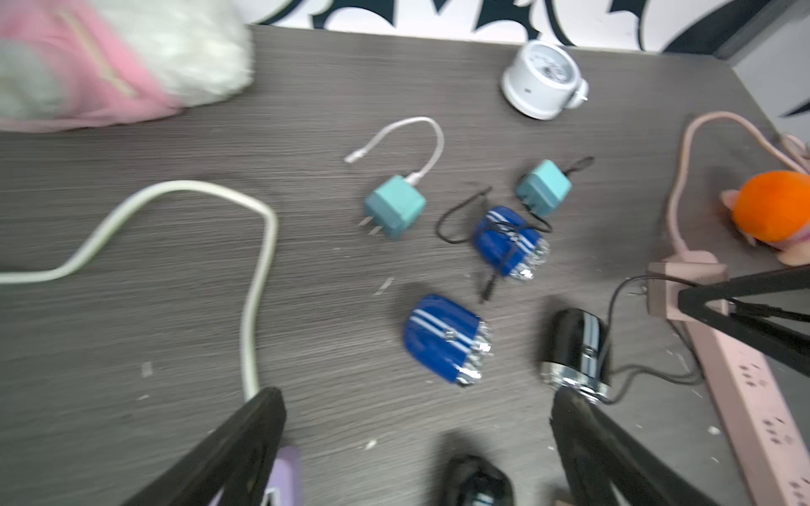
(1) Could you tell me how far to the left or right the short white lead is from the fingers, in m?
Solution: Right: 0.031 metres
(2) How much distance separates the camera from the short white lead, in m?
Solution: ~0.339 metres
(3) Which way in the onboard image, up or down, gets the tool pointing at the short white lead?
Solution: Up
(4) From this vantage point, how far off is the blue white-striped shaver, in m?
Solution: ~0.224 metres
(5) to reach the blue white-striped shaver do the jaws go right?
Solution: Yep
